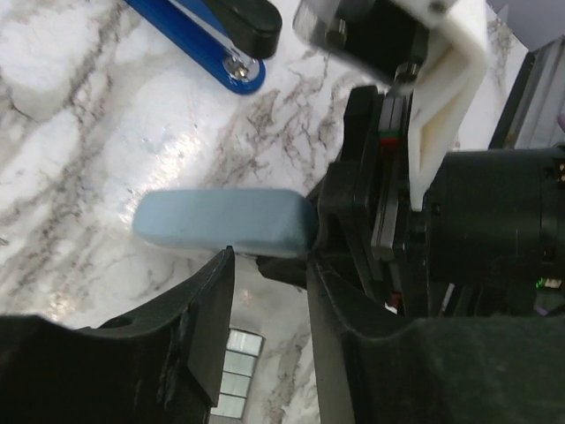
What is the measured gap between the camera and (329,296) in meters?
0.09

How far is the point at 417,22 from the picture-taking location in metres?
0.08

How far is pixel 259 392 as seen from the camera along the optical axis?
230mm

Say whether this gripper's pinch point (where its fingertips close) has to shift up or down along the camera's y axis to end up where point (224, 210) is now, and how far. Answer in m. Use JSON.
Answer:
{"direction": "up", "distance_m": 0.021}

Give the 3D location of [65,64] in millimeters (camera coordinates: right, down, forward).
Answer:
(-138, -96, 215)

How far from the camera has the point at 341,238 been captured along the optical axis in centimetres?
13.9

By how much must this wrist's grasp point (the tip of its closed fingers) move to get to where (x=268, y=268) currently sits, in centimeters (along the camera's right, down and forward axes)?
(-0.3, 1.1, 5.3)

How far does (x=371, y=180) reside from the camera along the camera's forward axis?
0.11 meters

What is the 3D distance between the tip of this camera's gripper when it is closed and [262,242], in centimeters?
1.1

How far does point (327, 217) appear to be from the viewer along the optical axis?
117 millimetres

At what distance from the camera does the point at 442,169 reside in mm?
132

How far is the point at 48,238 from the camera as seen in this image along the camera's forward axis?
0.645 ft

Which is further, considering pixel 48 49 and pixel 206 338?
pixel 48 49

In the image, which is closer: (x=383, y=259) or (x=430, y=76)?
(x=430, y=76)

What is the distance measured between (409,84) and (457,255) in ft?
0.23

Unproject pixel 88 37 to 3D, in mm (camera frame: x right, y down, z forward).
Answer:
(-128, -116, 223)

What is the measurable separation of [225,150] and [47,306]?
14.5cm

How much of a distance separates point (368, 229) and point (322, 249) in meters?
0.03

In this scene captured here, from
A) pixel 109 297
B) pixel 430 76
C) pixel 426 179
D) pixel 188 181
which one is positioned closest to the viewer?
pixel 430 76

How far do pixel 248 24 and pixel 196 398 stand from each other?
0.20m

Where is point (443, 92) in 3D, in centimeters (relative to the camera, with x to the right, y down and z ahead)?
(3.9, -3.1, 8.5)

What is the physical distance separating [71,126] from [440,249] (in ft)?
0.71

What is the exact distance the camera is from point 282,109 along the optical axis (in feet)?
0.90

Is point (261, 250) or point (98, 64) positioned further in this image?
point (98, 64)

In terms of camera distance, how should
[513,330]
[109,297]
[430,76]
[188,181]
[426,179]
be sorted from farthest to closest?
[188,181] → [109,297] → [426,179] → [430,76] → [513,330]

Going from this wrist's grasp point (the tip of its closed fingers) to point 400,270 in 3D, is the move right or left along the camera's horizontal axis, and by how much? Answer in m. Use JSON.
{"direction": "right", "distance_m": 0.048}

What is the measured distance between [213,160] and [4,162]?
120 millimetres
